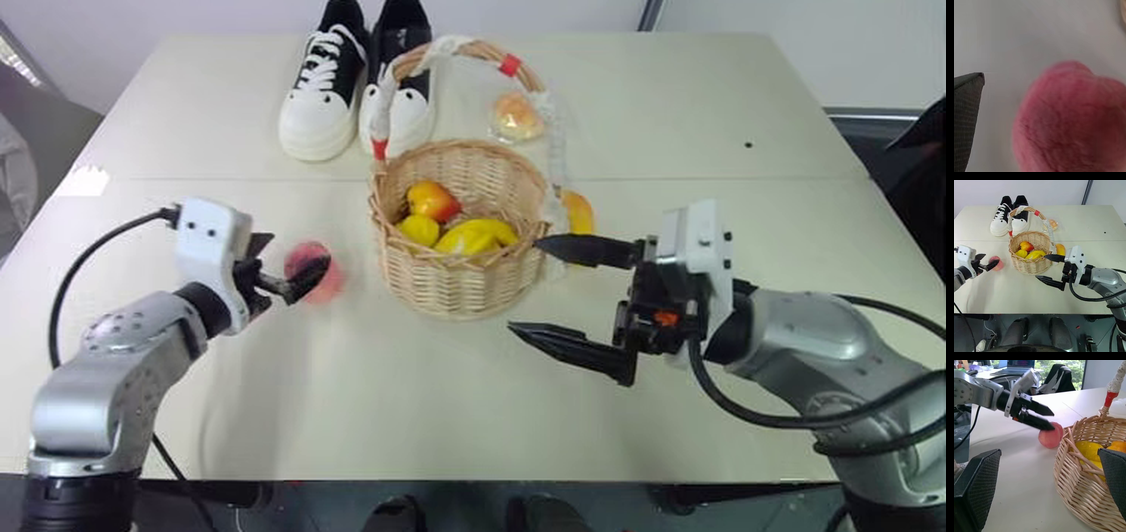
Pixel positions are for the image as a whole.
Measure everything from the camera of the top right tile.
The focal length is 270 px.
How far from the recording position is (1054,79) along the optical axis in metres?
0.12

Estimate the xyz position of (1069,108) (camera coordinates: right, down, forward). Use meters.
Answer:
(0.012, 0.009, 0.114)

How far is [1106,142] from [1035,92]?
39 millimetres

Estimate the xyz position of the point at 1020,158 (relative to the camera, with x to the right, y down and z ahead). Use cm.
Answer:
(-0.8, 3.2, 12.0)

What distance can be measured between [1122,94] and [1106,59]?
6.7 cm

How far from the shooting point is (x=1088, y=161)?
0.11 m

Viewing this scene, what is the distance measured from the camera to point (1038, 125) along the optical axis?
0.376 feet

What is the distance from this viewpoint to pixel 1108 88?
4.70 inches

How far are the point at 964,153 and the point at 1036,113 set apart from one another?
41mm

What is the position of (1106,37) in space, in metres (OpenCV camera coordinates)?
(0.050, -0.037, 0.197)

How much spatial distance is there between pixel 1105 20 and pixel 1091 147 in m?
0.13

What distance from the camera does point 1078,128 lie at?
0.11m

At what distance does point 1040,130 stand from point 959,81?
1.68 inches

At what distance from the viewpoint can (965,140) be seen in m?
0.09

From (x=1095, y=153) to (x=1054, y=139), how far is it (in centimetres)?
1.7

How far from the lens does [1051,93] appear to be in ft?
0.40

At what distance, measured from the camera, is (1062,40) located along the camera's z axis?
7.72 inches

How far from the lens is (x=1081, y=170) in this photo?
0.11 m
